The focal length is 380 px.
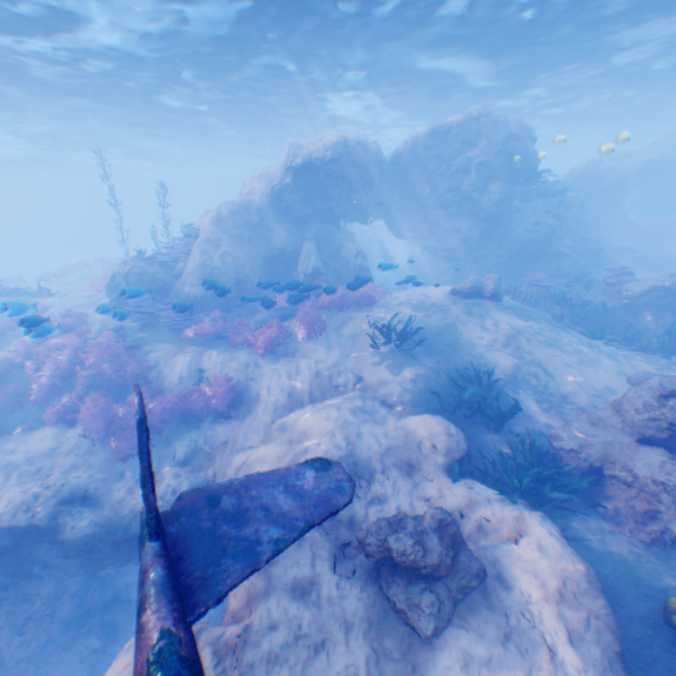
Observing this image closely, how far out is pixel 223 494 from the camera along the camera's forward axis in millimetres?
4993

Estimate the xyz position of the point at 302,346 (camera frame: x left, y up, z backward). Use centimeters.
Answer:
(119, -28, -1254)

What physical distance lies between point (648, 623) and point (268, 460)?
666 cm

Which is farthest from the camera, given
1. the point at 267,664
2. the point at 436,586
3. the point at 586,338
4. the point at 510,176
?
the point at 510,176

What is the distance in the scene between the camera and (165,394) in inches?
482

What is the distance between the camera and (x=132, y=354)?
13089 mm

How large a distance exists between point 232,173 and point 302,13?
5668 cm

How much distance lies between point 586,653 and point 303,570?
11.5 ft

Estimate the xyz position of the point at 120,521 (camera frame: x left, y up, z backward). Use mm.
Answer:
(5205, -4388, -8983)

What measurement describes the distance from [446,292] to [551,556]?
37.7 ft

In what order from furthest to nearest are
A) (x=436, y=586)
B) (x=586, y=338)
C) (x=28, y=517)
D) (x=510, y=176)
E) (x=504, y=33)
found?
1. (x=510, y=176)
2. (x=504, y=33)
3. (x=586, y=338)
4. (x=28, y=517)
5. (x=436, y=586)

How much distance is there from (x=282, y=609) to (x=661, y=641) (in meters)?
5.04

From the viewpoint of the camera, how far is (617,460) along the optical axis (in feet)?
23.6

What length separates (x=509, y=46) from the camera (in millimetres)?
18080

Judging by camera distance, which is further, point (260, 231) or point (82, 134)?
point (82, 134)

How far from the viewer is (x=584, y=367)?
11.5 metres

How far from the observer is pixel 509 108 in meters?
30.1

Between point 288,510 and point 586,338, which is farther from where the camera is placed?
point 586,338

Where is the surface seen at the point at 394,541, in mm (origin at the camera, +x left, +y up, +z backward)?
(-729, -2644, -4902)

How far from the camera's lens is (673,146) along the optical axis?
1094 inches

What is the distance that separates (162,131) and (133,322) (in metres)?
25.3

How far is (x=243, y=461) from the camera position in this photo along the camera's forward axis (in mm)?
8665

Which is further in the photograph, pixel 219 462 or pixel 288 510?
pixel 219 462
